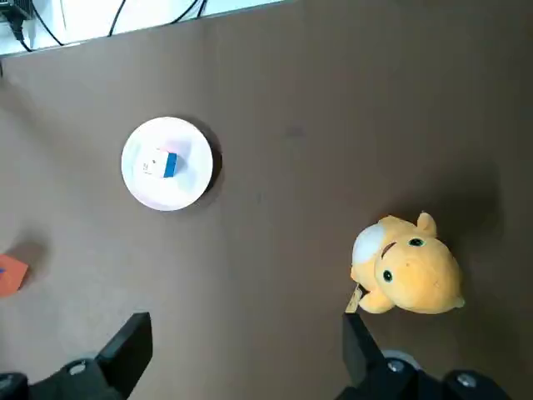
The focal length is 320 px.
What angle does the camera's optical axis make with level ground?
Around 87°.
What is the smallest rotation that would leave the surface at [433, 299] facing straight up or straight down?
Around 24°.
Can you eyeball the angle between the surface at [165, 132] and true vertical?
Around 83°.
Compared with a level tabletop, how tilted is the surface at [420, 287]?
Around 18°.
